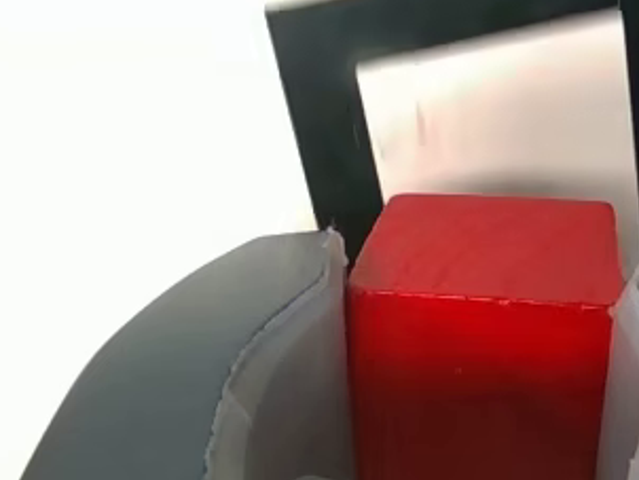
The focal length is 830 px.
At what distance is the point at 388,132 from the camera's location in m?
0.204

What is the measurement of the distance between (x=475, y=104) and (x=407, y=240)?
7.2 centimetres

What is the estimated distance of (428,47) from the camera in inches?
7.73

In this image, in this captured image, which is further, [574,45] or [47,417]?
[47,417]

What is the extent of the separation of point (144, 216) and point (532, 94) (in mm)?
103

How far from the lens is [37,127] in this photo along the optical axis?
0.218 meters

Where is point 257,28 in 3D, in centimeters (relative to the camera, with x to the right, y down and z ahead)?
(-1.5, -5.0, 20.1)

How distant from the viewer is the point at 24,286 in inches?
9.22

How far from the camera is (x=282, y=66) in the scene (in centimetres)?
20.3

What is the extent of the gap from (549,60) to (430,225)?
0.071m

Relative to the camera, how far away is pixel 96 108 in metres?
0.214

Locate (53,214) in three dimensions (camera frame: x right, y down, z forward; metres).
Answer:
(-0.071, -0.006, 0.225)

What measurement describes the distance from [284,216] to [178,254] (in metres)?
0.031

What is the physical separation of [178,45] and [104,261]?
6.2 cm

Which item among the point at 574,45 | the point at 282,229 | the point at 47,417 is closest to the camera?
the point at 574,45

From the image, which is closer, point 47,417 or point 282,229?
point 282,229

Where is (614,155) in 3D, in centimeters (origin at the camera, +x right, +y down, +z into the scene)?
(7.1, -2.0, 19.8)

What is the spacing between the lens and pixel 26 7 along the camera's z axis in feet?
0.682

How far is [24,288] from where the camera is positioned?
234 millimetres

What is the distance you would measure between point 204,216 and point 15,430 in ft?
0.317

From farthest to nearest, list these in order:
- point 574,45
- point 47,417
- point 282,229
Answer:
point 47,417
point 282,229
point 574,45

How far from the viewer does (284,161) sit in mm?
211
